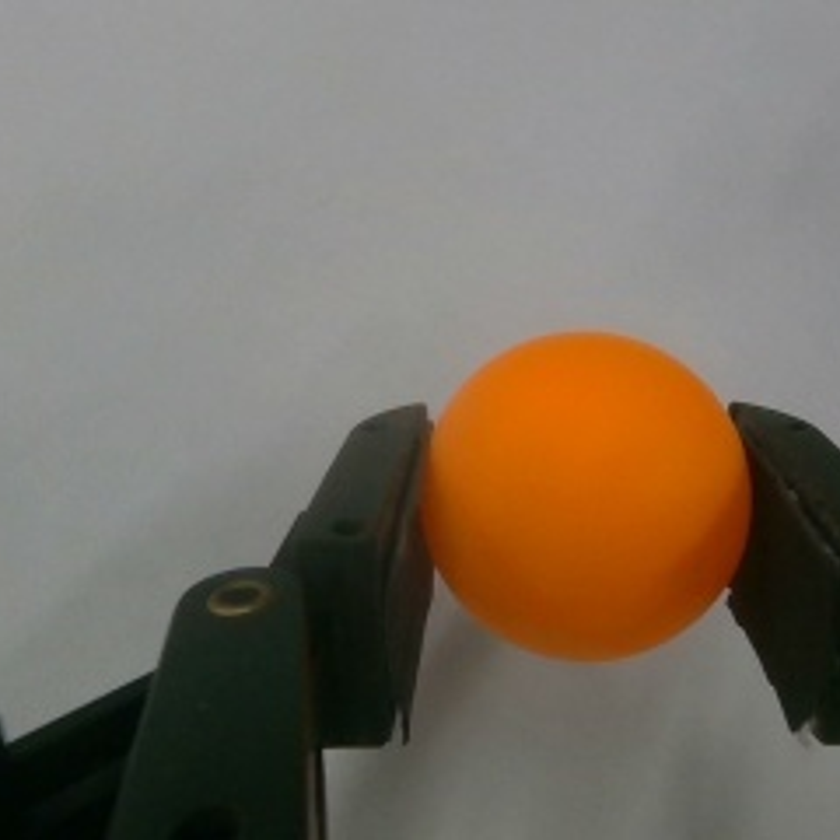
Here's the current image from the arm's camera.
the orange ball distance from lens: 6.9 centimeters
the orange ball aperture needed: 3.4 centimeters
